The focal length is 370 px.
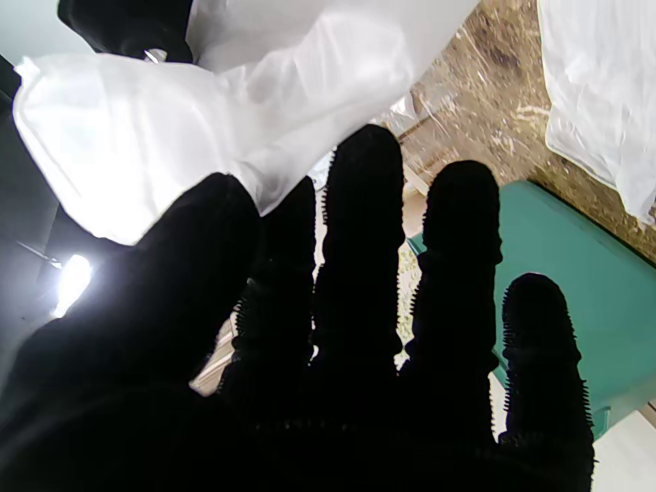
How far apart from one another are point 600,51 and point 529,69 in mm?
74

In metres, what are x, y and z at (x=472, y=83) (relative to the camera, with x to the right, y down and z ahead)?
(0.144, -0.162, 0.374)

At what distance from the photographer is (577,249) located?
12.42 inches

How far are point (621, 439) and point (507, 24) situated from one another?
57.2 centimetres

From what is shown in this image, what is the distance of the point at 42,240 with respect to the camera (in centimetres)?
257.2

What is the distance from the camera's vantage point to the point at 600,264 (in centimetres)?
30.0

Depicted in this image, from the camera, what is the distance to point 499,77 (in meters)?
0.325

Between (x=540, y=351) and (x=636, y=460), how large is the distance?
578 mm

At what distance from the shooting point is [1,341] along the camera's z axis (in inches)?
82.06

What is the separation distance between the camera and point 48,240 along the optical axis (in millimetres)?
2601

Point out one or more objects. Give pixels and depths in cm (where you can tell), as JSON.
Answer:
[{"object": "glove", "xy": [159, 130]}, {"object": "container", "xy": [604, 293], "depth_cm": 28.8}]

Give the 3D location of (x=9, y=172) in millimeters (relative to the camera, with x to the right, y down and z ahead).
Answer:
(-2311, -532, 2691)

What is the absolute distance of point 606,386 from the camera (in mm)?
272

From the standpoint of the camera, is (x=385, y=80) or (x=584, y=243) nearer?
(x=385, y=80)

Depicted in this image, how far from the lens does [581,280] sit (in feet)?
0.985

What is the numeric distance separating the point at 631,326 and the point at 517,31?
23.2 centimetres

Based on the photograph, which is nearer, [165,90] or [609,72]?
[165,90]

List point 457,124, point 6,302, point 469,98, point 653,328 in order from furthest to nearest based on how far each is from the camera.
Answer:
point 6,302
point 457,124
point 469,98
point 653,328
